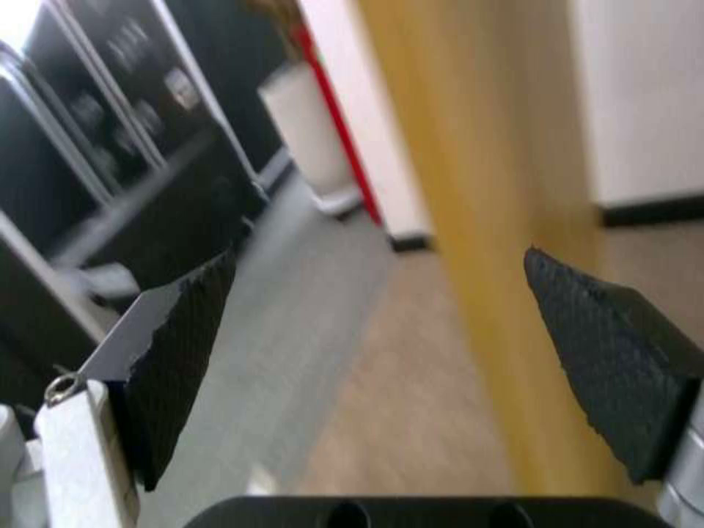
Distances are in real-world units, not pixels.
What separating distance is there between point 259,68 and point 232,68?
16.2 centimetres

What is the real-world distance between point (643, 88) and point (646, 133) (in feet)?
0.231

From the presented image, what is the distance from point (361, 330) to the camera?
1101 millimetres

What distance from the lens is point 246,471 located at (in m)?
0.989

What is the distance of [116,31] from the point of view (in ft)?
6.552

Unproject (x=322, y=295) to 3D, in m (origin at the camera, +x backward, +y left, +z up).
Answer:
(-1.350, 0.115, -0.092)

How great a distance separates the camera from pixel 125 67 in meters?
2.094

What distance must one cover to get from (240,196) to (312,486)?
1340 millimetres

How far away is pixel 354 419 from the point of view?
897 millimetres

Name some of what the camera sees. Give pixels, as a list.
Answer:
- desk leg (469, 221)

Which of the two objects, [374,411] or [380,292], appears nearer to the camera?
[374,411]

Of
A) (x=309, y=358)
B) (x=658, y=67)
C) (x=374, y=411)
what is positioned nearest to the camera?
(x=658, y=67)

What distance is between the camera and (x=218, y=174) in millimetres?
1780

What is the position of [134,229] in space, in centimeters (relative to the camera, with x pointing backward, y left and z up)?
(-143.3, 88.1, 10.2)

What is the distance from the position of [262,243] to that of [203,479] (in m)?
1.131

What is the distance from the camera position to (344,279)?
4.412 ft

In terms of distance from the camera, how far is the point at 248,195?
194.5cm

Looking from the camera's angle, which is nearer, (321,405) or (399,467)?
(399,467)
